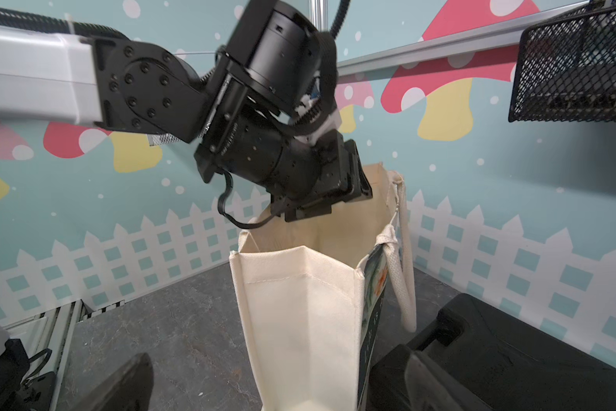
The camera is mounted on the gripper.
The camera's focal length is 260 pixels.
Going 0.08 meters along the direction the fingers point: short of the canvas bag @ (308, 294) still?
yes

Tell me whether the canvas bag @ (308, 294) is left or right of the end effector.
right

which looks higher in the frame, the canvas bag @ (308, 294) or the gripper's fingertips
the canvas bag @ (308, 294)

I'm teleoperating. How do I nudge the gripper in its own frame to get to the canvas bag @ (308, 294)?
right: 0.025 meters, down: 0.077 meters and forward: 0.130 meters

